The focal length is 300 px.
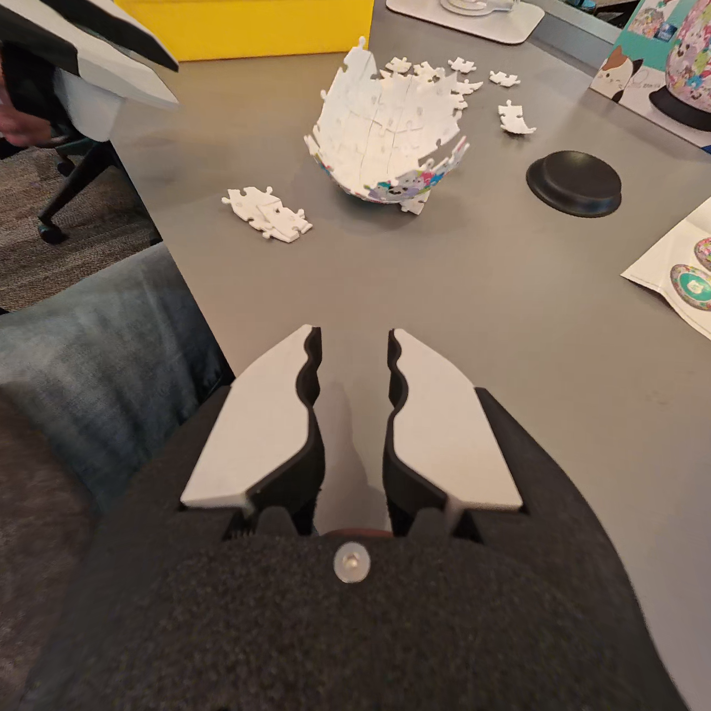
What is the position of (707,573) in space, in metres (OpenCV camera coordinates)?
(0.185, 0.115, 0.157)

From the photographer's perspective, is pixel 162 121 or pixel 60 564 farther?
pixel 162 121

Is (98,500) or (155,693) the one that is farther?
(98,500)

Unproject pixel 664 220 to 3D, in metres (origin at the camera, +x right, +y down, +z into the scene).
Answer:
(0.292, -0.127, 0.281)

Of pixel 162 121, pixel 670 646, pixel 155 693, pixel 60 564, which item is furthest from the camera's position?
pixel 162 121

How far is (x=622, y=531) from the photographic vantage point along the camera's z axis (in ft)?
0.54

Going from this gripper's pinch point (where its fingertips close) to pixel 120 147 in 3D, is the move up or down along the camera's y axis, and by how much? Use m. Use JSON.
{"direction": "up", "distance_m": 0.190}

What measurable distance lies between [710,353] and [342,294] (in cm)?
27.3

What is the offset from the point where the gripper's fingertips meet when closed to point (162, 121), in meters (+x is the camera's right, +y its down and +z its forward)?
(-0.200, -0.234, 0.168)

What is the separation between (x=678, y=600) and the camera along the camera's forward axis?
15.1 centimetres

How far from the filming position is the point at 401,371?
9.9 centimetres

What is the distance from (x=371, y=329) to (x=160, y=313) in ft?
0.77

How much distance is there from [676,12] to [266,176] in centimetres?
45.2

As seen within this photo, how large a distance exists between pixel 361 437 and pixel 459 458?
0.11 meters

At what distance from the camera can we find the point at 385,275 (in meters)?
0.24

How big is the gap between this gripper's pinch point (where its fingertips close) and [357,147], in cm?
21.0

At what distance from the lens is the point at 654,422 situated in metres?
0.19

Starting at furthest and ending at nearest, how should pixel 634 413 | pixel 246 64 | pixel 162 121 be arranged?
pixel 246 64, pixel 162 121, pixel 634 413

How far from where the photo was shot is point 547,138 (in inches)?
13.13

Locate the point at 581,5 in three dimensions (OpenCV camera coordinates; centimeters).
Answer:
(171.6, -265.8, 226.5)

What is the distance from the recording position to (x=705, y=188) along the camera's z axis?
1.003ft

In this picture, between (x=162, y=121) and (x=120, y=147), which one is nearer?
(x=120, y=147)

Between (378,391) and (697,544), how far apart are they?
7.56 inches

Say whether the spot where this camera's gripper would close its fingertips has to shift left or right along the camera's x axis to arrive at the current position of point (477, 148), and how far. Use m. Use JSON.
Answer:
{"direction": "right", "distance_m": 0.131}

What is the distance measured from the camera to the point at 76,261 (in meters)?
1.06

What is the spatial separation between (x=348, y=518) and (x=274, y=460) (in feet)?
0.37

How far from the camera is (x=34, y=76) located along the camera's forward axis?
0.18 metres
